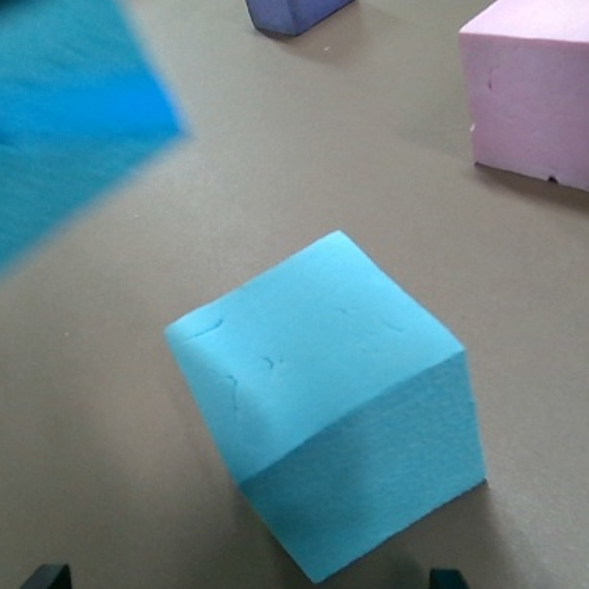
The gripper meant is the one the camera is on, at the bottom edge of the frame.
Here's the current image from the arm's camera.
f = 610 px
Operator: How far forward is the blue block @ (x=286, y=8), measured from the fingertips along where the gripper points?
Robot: Still 31.0 centimeters.
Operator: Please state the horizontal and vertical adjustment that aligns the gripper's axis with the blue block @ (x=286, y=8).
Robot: You'd move 0.7 centimeters right and 28.2 centimeters up.
